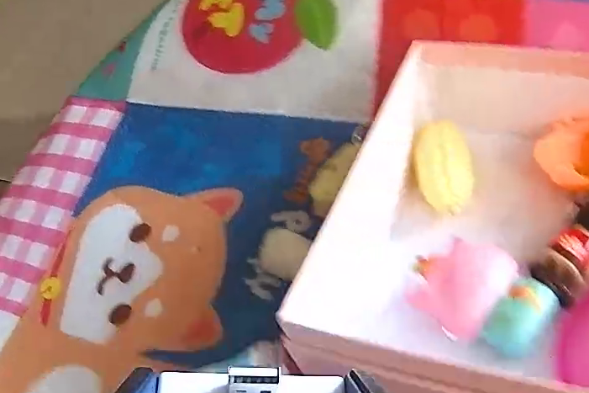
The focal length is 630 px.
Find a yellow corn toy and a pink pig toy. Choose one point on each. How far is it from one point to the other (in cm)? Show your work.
Yellow corn toy: at (443, 167), depth ≈ 34.0 cm
Pink pig toy: at (461, 284), depth ≈ 27.7 cm
Offset across the image ≈ 6.2 cm
Depth offset = 34.0 - 27.7 = 6.3 cm
Distance = √(offset across the image² + depth offset²) = √(6.2² + 6.3²) = 8.8 cm
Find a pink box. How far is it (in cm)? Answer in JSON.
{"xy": [518, 94], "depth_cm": 33.5}
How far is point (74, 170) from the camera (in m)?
0.474
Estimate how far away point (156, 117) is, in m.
0.477
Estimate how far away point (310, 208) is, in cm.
39.0
